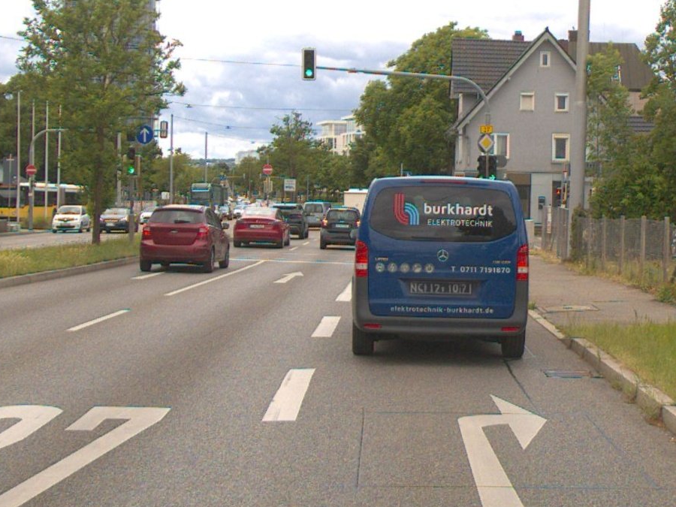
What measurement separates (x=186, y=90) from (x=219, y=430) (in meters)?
25.8

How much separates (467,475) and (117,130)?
2610cm

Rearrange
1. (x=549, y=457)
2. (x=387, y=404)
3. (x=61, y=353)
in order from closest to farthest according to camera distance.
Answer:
(x=549, y=457) → (x=387, y=404) → (x=61, y=353)

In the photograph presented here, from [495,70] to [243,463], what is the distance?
2834 inches

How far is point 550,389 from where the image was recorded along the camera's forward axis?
35.4 feet

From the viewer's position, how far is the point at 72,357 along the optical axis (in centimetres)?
1262

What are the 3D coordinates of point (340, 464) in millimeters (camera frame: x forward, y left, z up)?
(7500, -20, -1232)

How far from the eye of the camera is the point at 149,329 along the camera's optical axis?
15379 mm

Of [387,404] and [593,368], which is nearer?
[387,404]

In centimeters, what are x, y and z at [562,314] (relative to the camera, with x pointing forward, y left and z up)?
(1823, -341, -88)

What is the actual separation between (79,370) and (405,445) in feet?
15.4

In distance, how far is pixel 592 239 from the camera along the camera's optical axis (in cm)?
2982

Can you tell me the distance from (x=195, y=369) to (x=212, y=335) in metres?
2.88

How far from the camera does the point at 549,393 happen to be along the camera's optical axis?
34.0 ft

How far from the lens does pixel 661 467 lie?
24.1 ft

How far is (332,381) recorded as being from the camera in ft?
36.3

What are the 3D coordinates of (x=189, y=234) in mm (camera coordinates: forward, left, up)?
(27749, 3330, 413)

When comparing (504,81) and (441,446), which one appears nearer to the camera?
(441,446)

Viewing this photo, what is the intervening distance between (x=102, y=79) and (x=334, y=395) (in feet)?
81.1

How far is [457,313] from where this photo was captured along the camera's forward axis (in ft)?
39.1

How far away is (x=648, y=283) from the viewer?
22190 millimetres

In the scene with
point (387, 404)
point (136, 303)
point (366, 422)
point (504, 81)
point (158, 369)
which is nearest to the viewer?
point (366, 422)

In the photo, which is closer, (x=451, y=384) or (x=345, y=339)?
(x=451, y=384)
